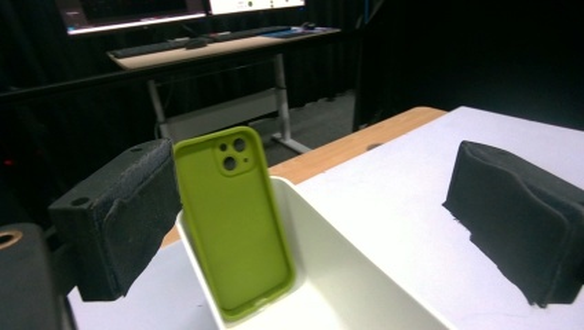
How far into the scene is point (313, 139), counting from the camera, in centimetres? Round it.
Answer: Its depth is about 207 centimetres.
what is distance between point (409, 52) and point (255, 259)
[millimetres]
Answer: 1496 millimetres
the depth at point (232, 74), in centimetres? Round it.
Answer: 209 centimetres from the camera.
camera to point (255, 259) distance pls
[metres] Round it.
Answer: Roughly 0.26 metres.
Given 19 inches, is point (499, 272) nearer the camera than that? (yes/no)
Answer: Yes.
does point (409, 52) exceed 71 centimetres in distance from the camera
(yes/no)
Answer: Yes.
